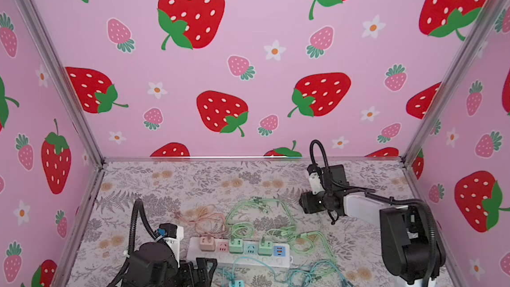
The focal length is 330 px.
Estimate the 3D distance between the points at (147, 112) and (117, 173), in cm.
25.6
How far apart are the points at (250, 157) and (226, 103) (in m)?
0.277
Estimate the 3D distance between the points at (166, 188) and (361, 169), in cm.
72.1
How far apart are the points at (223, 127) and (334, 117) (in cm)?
39.3
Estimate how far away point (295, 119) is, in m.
1.147
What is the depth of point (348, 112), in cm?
112.8
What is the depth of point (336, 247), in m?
1.006
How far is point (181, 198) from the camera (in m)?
1.129
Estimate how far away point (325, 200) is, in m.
0.933
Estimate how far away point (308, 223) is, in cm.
106.1
